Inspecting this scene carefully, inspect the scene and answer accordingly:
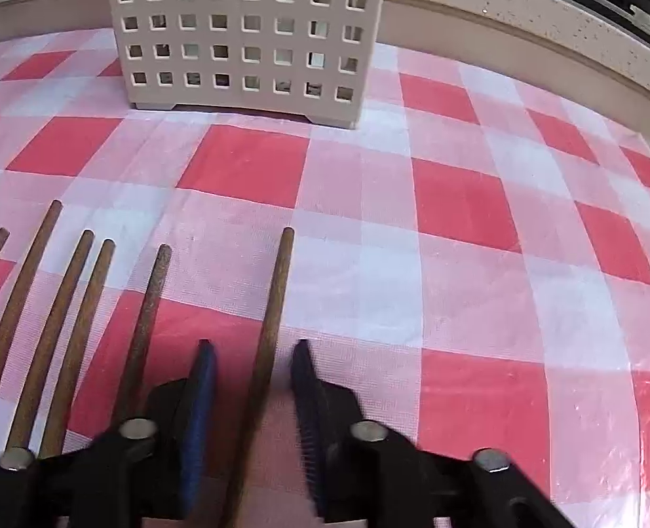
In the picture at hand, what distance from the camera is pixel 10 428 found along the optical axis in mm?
96

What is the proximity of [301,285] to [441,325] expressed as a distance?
0.056m

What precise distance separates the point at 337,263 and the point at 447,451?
0.082m

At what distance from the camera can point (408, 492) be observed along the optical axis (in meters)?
0.062

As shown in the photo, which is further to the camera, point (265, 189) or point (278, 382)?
point (265, 189)

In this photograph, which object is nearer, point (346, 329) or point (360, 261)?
point (346, 329)

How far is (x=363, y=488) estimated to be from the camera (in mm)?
68

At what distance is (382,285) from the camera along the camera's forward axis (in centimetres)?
15.7

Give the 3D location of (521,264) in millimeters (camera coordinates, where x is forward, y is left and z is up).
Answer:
(176, -94, -1)

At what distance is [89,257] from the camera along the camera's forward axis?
0.472 ft

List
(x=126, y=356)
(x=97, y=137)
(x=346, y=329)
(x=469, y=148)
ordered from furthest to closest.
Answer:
1. (x=469, y=148)
2. (x=97, y=137)
3. (x=346, y=329)
4. (x=126, y=356)

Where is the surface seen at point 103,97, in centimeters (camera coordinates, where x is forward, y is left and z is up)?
(22.4, 14.4, 11.3)

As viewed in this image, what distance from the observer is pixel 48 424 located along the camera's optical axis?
3.95 inches

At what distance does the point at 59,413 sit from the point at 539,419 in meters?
0.169

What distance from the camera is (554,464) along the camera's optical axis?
0.118 metres

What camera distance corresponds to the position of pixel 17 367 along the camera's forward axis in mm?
109

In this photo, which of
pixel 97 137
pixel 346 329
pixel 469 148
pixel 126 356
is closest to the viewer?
pixel 126 356

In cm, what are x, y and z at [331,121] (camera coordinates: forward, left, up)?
(21.9, -0.6, 8.0)

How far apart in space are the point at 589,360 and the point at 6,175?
307 millimetres

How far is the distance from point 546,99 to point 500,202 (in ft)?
0.638

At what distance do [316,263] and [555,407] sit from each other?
113 mm

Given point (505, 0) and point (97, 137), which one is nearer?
point (97, 137)

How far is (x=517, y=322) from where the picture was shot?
15.5cm
